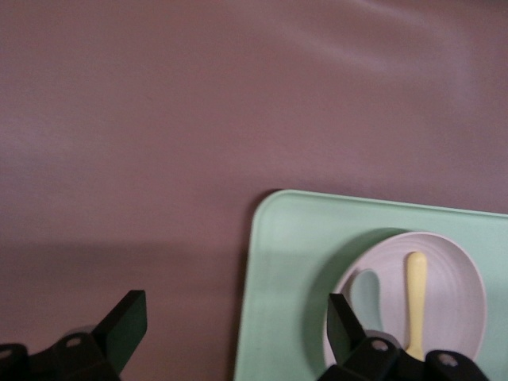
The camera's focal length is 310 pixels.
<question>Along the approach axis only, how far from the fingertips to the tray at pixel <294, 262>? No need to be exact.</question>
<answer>14cm</answer>
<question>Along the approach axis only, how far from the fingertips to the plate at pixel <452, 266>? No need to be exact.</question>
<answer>17cm</answer>
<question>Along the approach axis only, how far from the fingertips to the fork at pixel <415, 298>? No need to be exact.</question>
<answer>16cm</answer>
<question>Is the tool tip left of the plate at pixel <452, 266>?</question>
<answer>yes</answer>
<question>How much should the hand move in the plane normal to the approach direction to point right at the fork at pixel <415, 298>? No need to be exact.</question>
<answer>18cm to the right, then 6cm down</answer>
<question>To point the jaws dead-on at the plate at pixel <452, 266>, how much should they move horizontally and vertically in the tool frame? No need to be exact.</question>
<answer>23cm to the right, then 3cm down</answer>
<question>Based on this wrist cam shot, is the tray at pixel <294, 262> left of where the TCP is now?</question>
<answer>no</answer>
